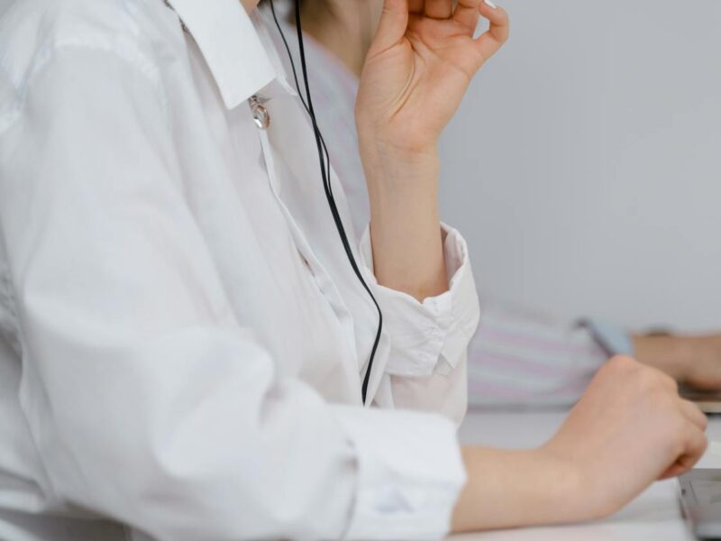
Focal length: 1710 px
Q: Need to know the nearer one: the spot at pixel <273, 241> or the striped shirt at pixel <505, 330>.
A: Between the spot at pixel <273, 241> and the striped shirt at pixel <505, 330>, the one more in the foreground is the spot at pixel <273, 241>.
Q: From the camera, how far is the spot at pixel <39, 317>?
A: The distance between the lens and the spot at pixel <39, 317> is 1.01 metres.
Q: Camera distance of the spot at pixel <410, 293>?
A: The spot at pixel <410, 293> lies at roughly 1.36 metres from the camera.
